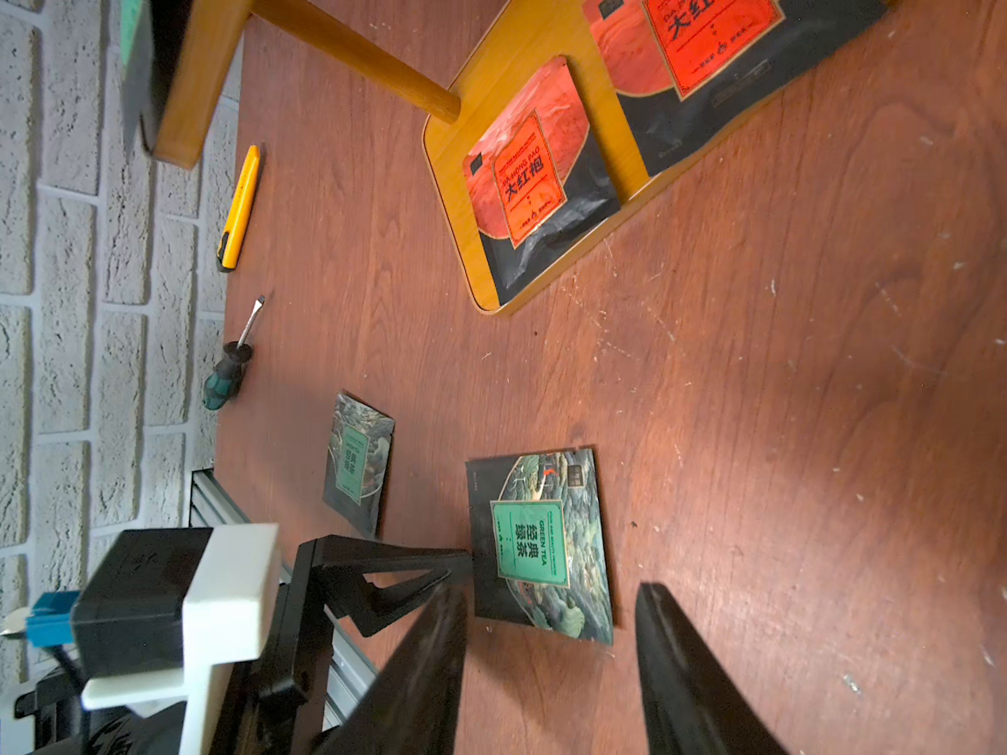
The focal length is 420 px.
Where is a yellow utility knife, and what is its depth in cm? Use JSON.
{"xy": [243, 195], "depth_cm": 47.5}
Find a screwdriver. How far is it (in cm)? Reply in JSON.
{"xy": [223, 384], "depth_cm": 48.7}
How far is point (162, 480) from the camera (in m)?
0.59
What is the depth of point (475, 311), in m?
0.25
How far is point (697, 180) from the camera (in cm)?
17.1
